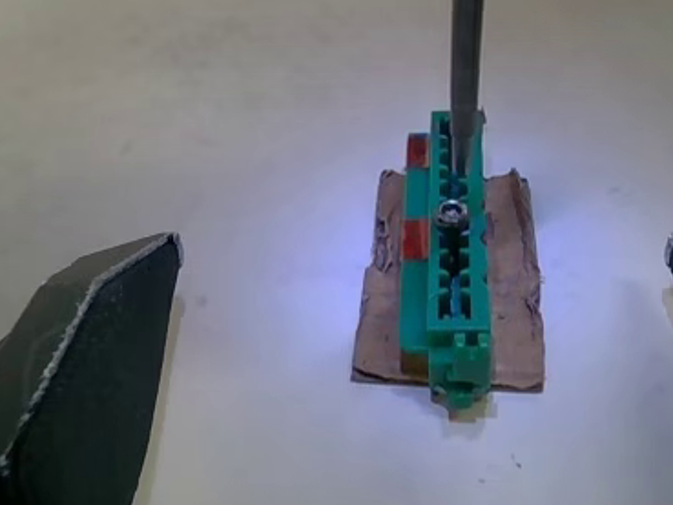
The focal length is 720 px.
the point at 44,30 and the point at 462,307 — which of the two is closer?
the point at 462,307

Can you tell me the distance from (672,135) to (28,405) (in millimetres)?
114

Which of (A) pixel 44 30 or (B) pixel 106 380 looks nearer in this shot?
(B) pixel 106 380

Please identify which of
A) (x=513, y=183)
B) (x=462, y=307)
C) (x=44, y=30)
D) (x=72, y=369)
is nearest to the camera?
(x=72, y=369)

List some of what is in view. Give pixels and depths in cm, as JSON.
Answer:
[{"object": "brownish scrap", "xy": [517, 298], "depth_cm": 11.0}, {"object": "small green terminal block", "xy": [447, 256], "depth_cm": 10.3}]

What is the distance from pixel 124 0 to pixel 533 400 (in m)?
0.139

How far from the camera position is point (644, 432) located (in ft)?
0.316

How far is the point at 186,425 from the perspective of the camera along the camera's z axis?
10.5 centimetres

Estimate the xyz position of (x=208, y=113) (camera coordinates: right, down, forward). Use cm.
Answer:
(-2.6, -2.9, 14.7)

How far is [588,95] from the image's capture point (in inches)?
5.41

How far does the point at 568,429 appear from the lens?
0.322 ft

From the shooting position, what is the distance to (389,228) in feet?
0.401

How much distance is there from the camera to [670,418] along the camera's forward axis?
9.7cm

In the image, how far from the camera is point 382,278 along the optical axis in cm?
11.6

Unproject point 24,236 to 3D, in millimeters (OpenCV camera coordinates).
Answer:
(-56, -3, 132)

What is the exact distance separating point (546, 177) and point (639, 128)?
0.072 feet

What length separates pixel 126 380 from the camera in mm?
87

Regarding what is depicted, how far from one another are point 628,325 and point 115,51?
125 millimetres
